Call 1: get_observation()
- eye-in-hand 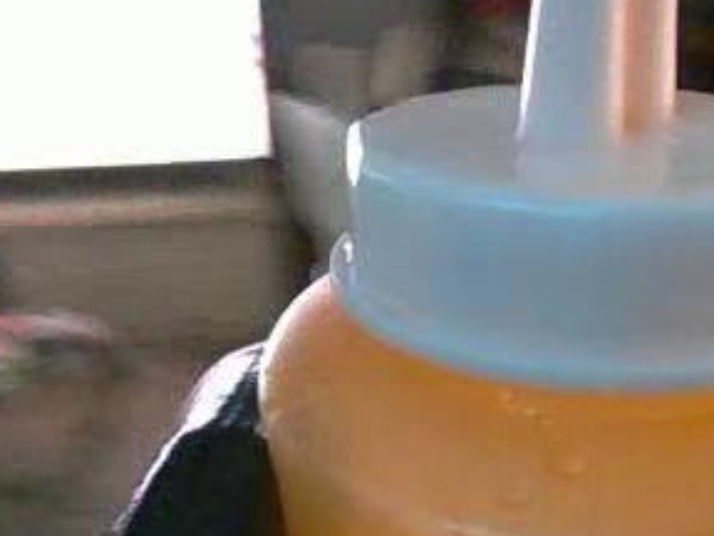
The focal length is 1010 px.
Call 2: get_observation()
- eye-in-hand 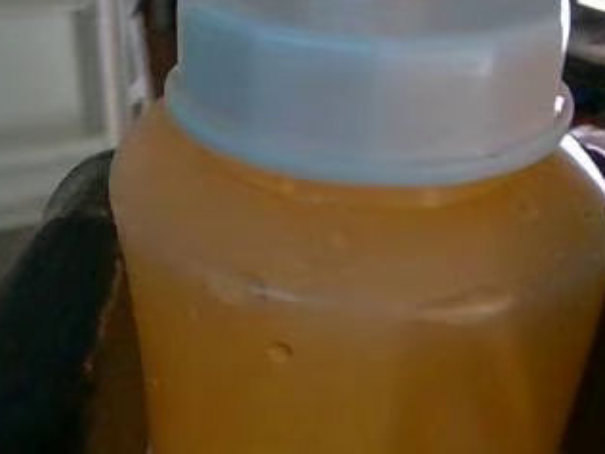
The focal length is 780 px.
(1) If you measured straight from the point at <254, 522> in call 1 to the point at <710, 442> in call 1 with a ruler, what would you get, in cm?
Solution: 3.1cm
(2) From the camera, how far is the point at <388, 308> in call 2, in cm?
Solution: 6.0cm
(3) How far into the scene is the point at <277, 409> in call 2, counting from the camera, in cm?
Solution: 6.7cm
